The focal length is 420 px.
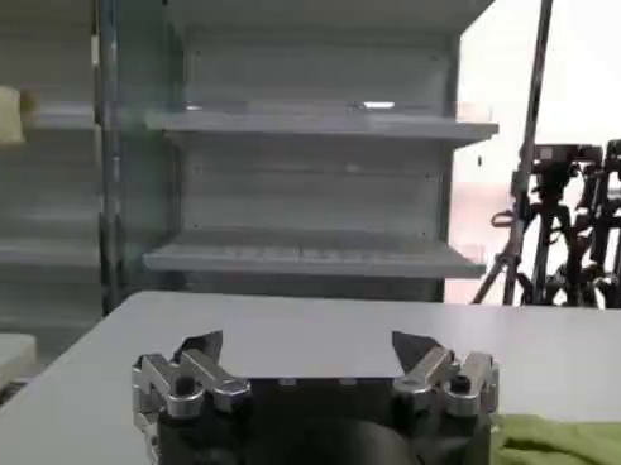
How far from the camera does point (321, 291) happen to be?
56.98 inches

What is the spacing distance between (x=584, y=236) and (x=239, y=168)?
102.4 centimetres

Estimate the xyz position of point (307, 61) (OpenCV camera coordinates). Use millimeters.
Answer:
(-10, -570, 1396)

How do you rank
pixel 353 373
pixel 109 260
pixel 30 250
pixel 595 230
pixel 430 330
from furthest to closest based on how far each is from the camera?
1. pixel 595 230
2. pixel 30 250
3. pixel 109 260
4. pixel 430 330
5. pixel 353 373

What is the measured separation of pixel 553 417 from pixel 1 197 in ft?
5.462

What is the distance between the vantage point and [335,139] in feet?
4.600

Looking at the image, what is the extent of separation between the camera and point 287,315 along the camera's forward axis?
21.76 inches

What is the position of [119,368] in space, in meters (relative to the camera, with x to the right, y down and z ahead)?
(-0.186, 0.133, 0.393)

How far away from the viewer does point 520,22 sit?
150.5cm

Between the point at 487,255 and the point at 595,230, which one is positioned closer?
the point at 595,230

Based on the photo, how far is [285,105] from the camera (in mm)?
1407

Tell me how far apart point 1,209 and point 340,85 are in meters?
1.253

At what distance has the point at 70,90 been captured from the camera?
1367mm

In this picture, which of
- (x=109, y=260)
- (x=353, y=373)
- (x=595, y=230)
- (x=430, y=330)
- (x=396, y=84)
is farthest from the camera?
(x=396, y=84)

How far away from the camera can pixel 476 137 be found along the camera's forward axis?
107.0 centimetres

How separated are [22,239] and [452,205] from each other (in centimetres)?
136.3

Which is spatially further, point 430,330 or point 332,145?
point 332,145

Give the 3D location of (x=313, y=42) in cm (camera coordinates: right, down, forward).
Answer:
(0.6, -63.0, 138.8)

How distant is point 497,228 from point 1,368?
1402 millimetres

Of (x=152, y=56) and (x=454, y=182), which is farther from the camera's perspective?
(x=454, y=182)

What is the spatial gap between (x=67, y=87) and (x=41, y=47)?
15.3 cm

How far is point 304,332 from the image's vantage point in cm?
50.2

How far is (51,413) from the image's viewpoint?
1.042 feet
